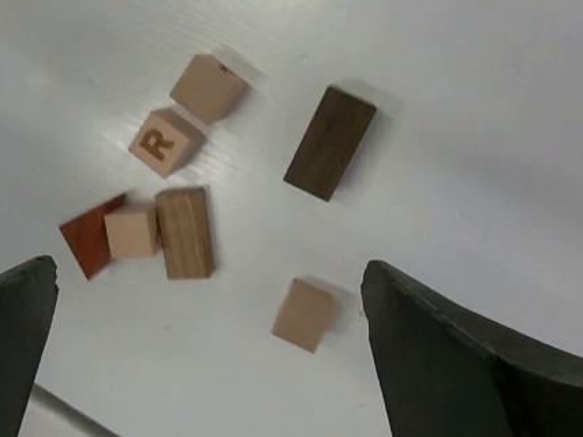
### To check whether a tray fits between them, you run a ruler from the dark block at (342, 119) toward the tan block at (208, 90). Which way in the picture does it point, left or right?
left

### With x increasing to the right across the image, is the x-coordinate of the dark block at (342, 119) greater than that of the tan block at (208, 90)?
yes

